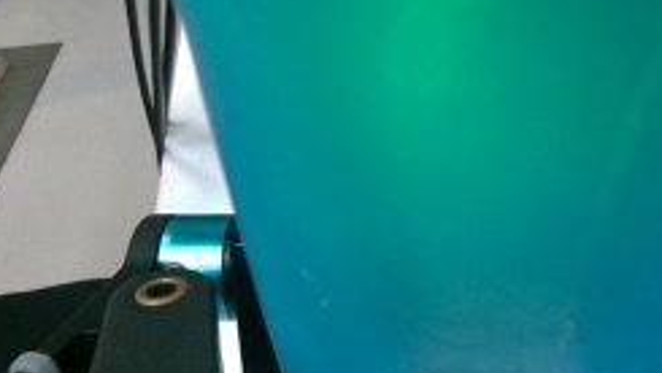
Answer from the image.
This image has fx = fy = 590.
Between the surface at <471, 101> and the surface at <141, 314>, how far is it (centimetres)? 4.9 cm
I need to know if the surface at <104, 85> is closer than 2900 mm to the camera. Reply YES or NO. YES
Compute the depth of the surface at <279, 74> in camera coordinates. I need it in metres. 0.043 m
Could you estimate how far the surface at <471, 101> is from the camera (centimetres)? 4.0 cm
